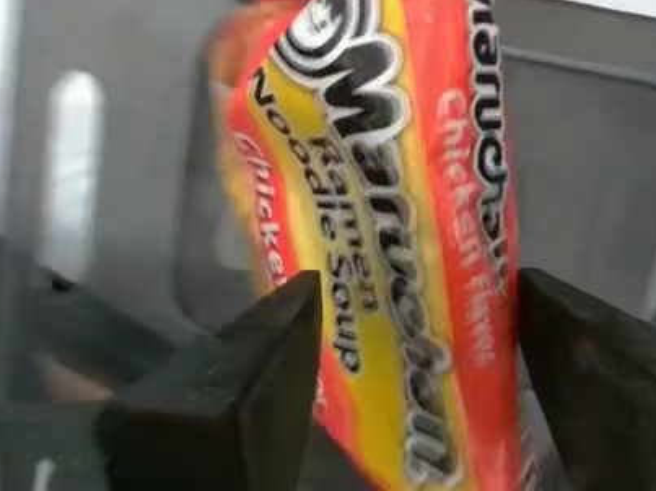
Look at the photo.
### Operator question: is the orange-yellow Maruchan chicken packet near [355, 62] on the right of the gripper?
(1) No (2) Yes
1

